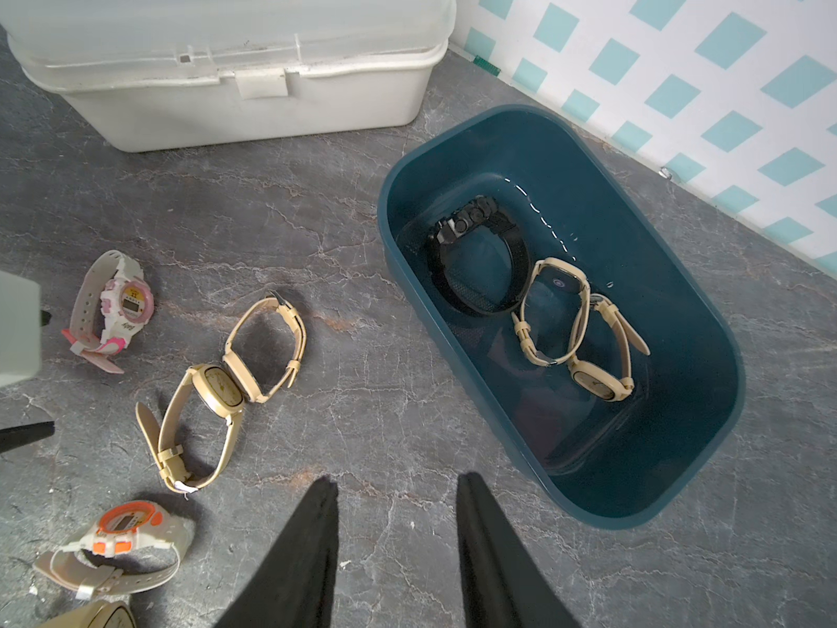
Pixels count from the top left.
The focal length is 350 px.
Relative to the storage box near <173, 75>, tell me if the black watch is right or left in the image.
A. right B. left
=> A. right
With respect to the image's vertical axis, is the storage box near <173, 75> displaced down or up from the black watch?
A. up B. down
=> A. up
